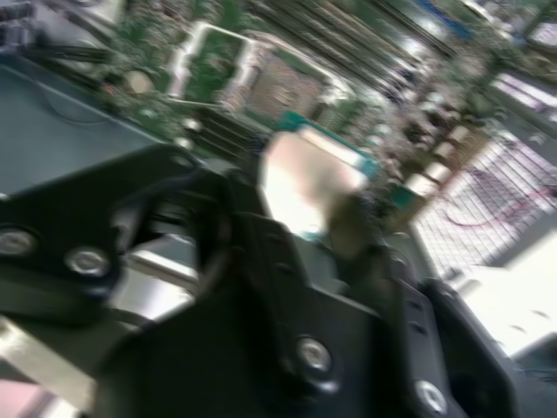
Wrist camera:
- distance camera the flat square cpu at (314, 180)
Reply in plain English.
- About 147 millimeters from the camera.
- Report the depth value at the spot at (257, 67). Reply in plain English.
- The spot at (257, 67) sits about 285 millimeters away.
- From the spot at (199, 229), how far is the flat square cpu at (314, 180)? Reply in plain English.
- Roughly 58 millimeters in a straight line.
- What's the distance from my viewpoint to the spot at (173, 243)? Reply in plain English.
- The depth is 234 millimeters.
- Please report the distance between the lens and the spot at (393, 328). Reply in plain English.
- Around 82 millimeters.
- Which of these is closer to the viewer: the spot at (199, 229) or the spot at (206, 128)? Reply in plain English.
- Pretty sure it's the spot at (199, 229).
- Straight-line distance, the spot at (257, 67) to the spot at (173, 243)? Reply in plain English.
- Just about 159 millimeters.
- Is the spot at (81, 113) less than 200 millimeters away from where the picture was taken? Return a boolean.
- False
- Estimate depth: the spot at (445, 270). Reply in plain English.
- The spot at (445, 270) sits about 271 millimeters away.
